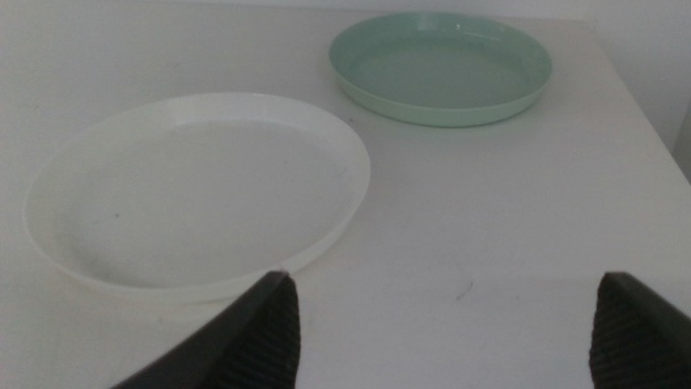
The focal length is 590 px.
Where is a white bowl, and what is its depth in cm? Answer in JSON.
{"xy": [198, 194], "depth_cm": 36.6}
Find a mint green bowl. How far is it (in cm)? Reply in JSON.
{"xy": [441, 64], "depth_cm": 53.7}
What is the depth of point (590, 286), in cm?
32.6
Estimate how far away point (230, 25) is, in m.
0.57
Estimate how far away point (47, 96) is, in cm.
44.3
